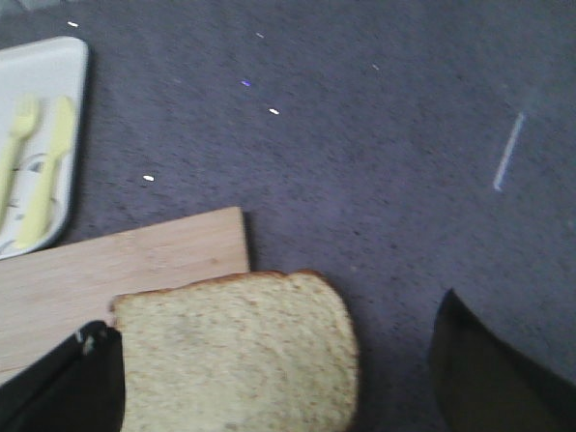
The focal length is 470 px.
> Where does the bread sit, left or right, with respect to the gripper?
Left.
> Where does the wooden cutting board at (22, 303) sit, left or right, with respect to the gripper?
Left.
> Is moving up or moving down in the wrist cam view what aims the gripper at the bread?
Down.
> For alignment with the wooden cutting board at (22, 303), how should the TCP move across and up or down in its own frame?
Left: 17.2 centimetres; down: 10.1 centimetres.
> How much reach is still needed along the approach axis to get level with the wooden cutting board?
19.4 centimetres.
